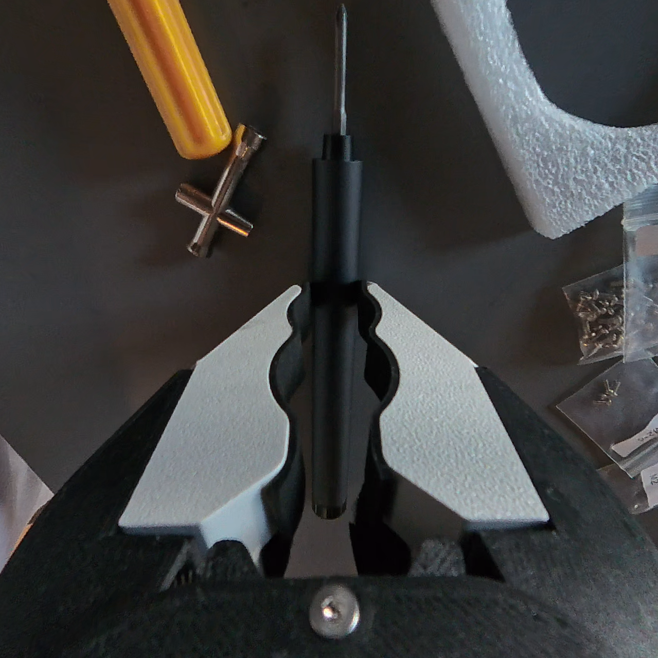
Between the surface at (351, 562) and the surface at (409, 29), the lens is nearest to the surface at (409, 29).
The surface at (479, 77) lies at roughly 12 centimetres from the camera.
Between the surface at (349, 205) and the surface at (531, 592), the one that lies farther from the camera is the surface at (349, 205).
From the viewpoint of this photo, the surface at (589, 120) is 13 centimetres away.
Judging by eye, the surface at (122, 217) is 15 centimetres from the camera.
The real-world distance between the surface at (589, 120) and the surface at (122, 217) is approximately 16 centimetres.
